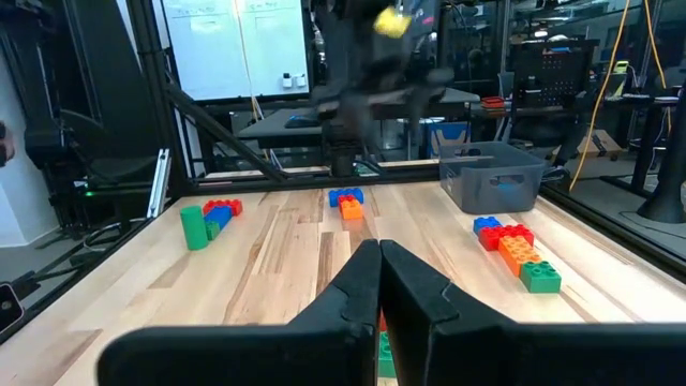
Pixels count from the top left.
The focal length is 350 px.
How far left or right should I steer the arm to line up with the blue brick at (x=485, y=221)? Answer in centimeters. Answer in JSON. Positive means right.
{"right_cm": 18.9}

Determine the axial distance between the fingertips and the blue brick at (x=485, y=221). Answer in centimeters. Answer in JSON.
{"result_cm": 37.5}

